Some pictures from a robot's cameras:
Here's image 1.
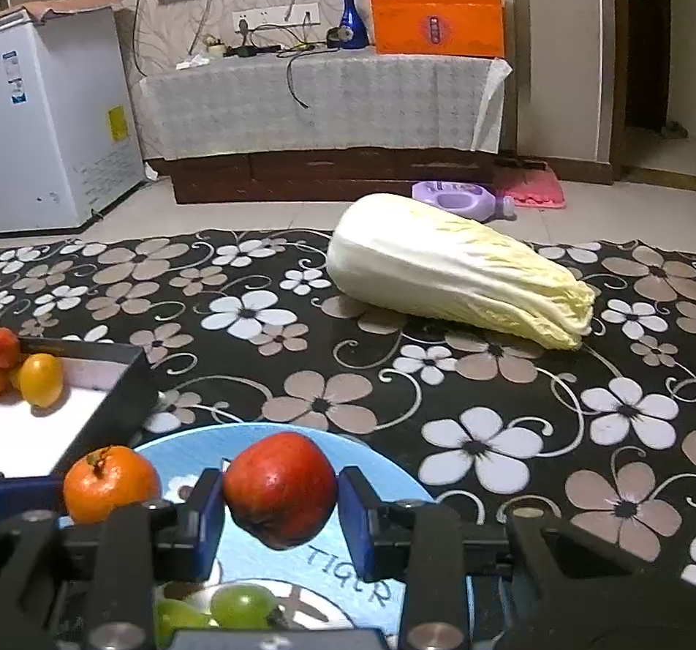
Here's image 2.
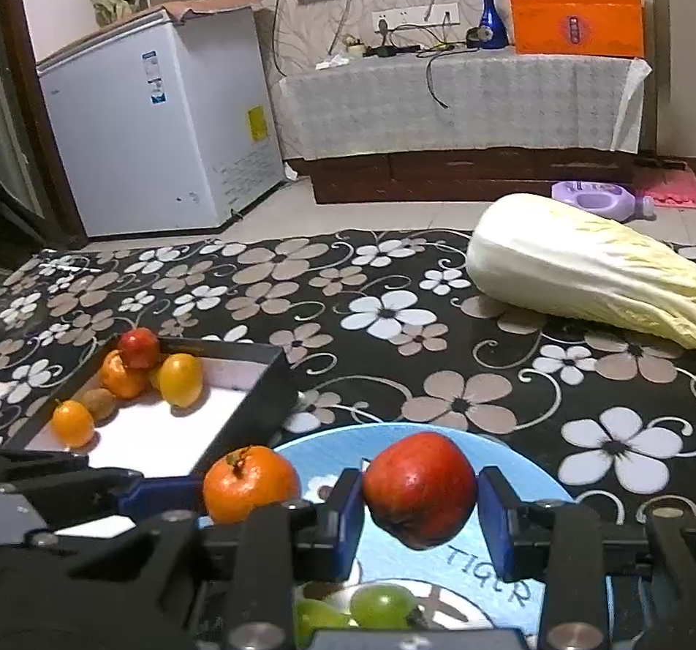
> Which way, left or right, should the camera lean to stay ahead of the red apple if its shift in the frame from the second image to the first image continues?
left
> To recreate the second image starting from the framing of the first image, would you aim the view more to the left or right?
left
